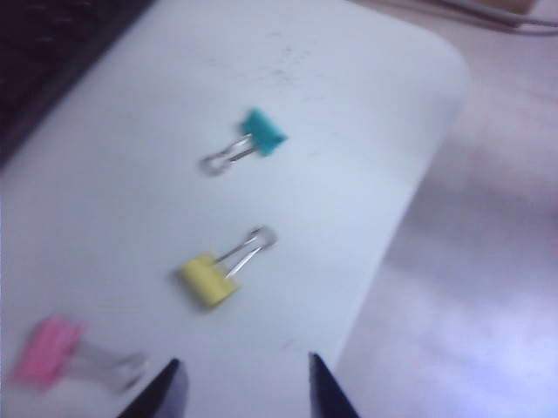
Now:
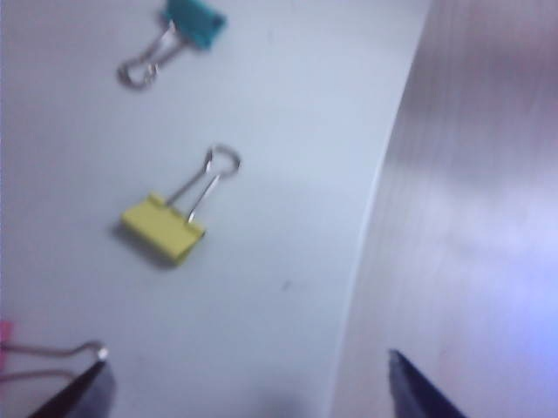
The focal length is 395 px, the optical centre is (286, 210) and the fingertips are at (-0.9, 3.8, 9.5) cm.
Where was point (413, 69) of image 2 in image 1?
[416, 195]
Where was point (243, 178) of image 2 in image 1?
[275, 254]
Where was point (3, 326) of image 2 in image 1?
[75, 329]
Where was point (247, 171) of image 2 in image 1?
[279, 248]
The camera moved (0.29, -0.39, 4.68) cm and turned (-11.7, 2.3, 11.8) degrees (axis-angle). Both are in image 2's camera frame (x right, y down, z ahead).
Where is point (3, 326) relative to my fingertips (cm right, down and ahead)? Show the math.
Same point in image 1: (75, 329)
Lens distortion: small
With the camera's turn undone = (75, 329) rotated by (11.7, -2.3, -11.8) degrees = (86, 287)
Parallax in x = 86 − 3 = 83 px
Pixels from centre = 86 − 286 = -200 px
Depth = (focal length × move right − pixels from centre × move ahead) / parallax = (395 × 0.29 − (-200) × 4.68) / 83 = (114.55 − (-936)) / 83 = 1050.55 / 83 = 12.7 cm
Right of the camera = (x − centre x) × depth / focal length = (3 − 286) × 12.7 / 395 = -9.1 cm
Down from the camera = (y − centre y) × depth / focal length = (326 − 210) × 12.7 / 395 = 3.7 cm
From the fingertips = (right, down, depth) − fingertips = (-9.1, 3.7, 12.7) − (-0.9, 3.8, 9.5) = (-8.2, -0.1, 3.2) cm
Would the fingertips close on that exact spot? no
